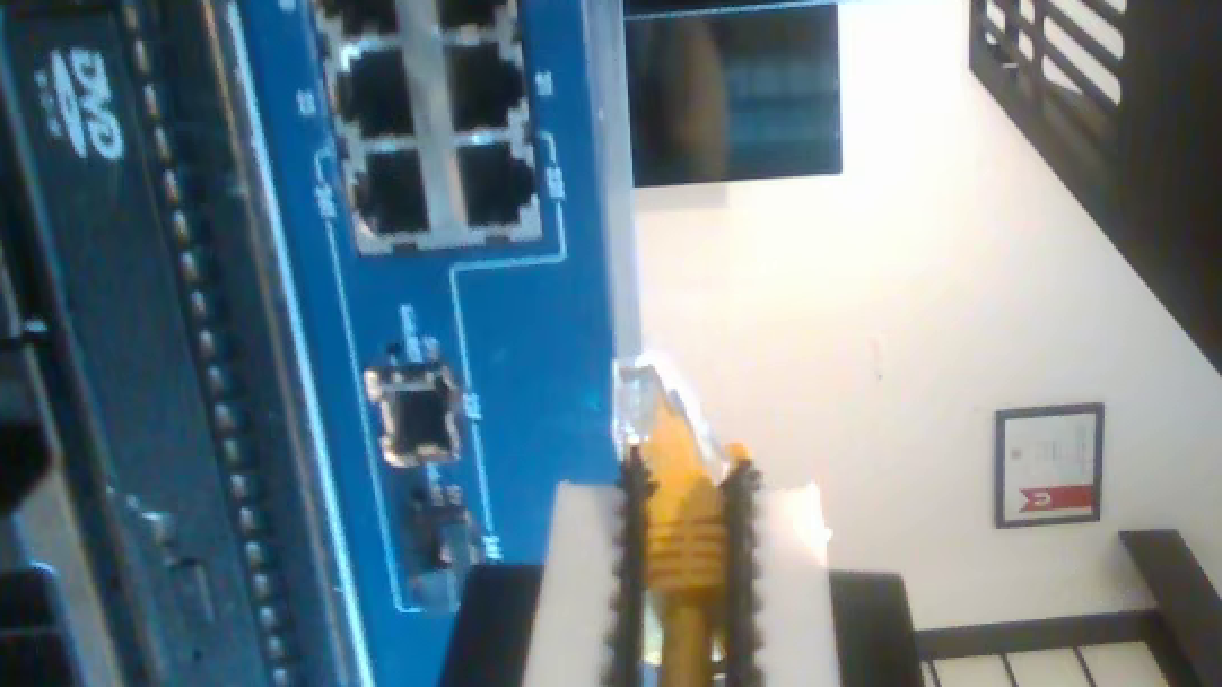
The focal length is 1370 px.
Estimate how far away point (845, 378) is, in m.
3.535
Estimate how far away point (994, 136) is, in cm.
312.1
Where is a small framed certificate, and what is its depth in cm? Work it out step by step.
Pixel: (1049, 446)
Edges: (997, 465), (1101, 465)
Apparent span = 1101 - 997 = 104 px
True span ≈ 28.8 cm
Distance from the camera = focal length · true span / apparent span = 1370 · 28.8 / 104 = 379.4 cm
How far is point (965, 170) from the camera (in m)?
3.154
